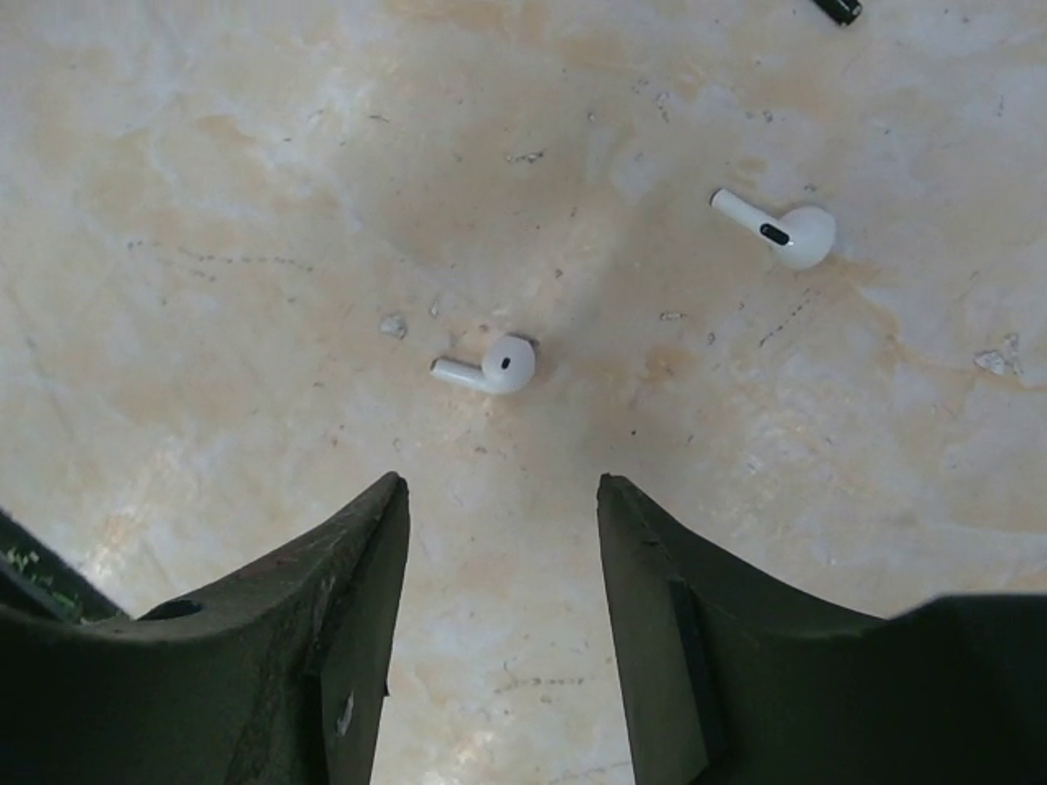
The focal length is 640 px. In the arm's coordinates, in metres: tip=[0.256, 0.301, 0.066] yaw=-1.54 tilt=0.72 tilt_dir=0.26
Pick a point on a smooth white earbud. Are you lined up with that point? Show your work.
Smooth white earbud: at (507, 368)
Where the gripper would land if lowered straight down: (542, 433)
Gap right in the picture ~ -0.009 m
Gap up in the picture ~ 0.021 m
Picture right, in the arm's axes = (cos(yaw), sin(yaw)) = (cos(-1.54), sin(-1.54)) = (0.031, -1.000)
Picture up, in the arm's axes = (-sin(yaw), cos(yaw)) = (1.000, 0.031)
Move = gap right * picture right + gap up * picture up = -0.009 * (0.031, -1.000) + 0.021 * (1.000, 0.031) = (0.021, 0.010) m
Goal = tip + move = (0.256, 0.301) + (0.021, 0.010) = (0.277, 0.311) m
Length of the move = sqrt(0.021**2 + 0.010**2) = 0.023 m
Lined up (within 0.02 m)? 0.023 >= 0.02, so no
